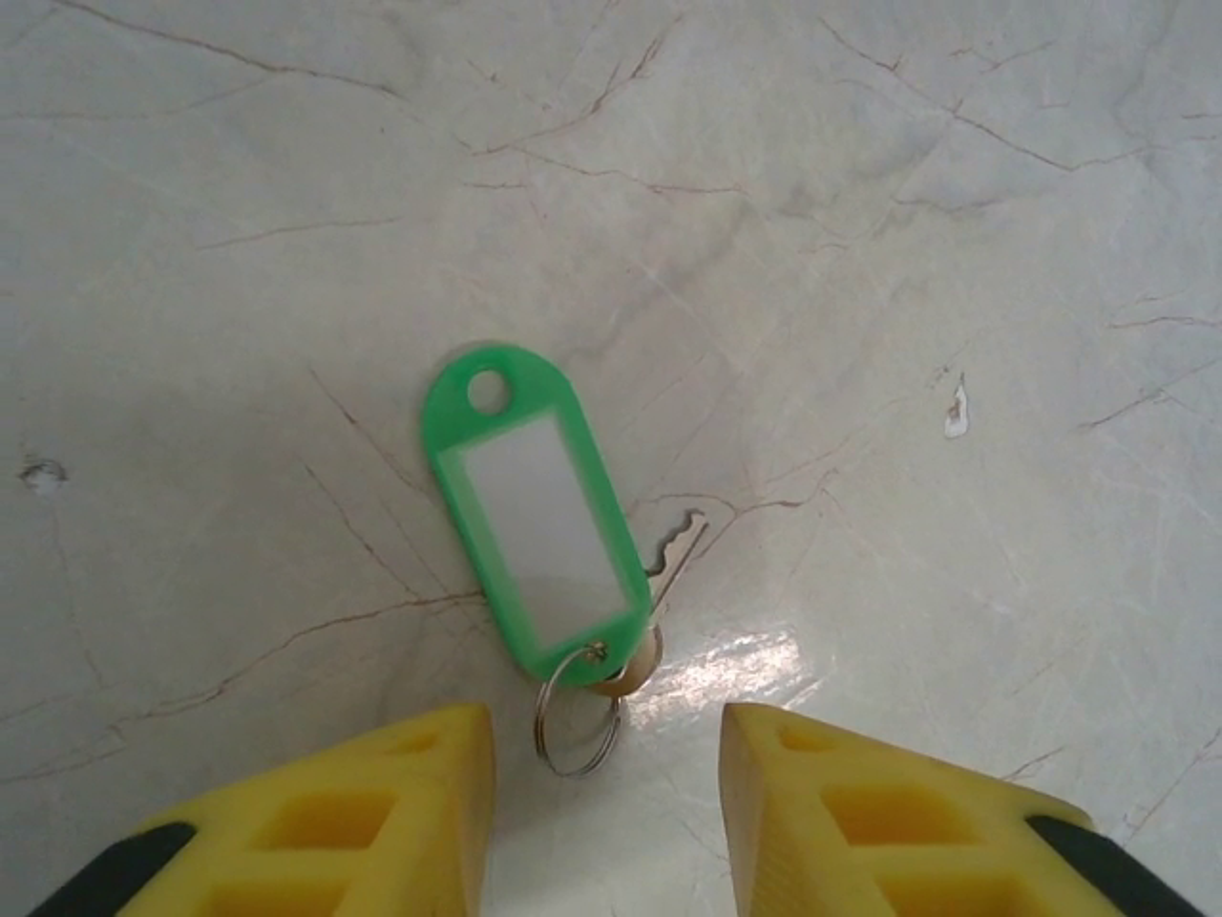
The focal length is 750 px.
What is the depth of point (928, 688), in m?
0.133
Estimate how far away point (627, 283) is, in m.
0.109
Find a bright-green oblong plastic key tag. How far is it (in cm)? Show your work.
Location: (527, 491)
Edge pixels: (472, 353), (603, 679)
Size in pixels = sqrt((603 - 472)^2 + (679 - 353)^2) = 351 px
Real size ≈ 4.9 cm
Depth = focal length * real size / size in pixels = 750 * 4.9 / 351 = 10.5 cm
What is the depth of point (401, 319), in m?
0.098
